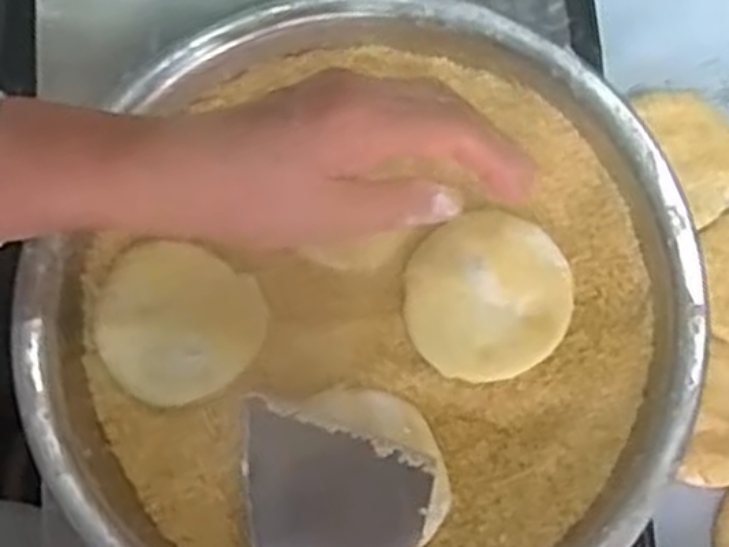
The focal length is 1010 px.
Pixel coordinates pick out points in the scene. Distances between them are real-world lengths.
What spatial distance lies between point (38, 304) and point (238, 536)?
0.149 m

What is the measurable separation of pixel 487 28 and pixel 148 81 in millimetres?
178

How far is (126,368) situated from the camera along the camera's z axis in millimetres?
510

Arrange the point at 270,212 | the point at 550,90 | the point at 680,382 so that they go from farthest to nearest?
the point at 550,90, the point at 680,382, the point at 270,212

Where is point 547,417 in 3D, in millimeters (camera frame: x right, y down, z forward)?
(93, 73, 505)

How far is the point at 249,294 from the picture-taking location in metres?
0.525

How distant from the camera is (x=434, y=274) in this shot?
0.515 metres

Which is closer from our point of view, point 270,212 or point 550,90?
point 270,212

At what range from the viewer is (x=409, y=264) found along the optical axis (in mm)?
523

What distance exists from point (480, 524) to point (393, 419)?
0.067 metres

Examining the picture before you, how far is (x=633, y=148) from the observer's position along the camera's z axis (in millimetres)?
495

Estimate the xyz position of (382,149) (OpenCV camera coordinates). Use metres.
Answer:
(0.007, -0.048, 0.393)

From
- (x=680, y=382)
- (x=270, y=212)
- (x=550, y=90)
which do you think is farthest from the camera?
(x=550, y=90)

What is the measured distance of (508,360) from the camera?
508 mm

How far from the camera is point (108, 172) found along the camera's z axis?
1.292 feet

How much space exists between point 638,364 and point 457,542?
125 mm

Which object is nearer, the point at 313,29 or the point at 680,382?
the point at 680,382

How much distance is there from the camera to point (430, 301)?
1.684ft

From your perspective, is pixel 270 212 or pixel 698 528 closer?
pixel 270 212

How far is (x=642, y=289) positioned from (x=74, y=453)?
28.9 centimetres

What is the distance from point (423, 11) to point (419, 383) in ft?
0.636

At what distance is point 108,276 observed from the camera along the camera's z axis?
52.1 cm

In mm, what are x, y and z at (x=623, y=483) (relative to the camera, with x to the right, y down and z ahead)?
(124, 101, 477)
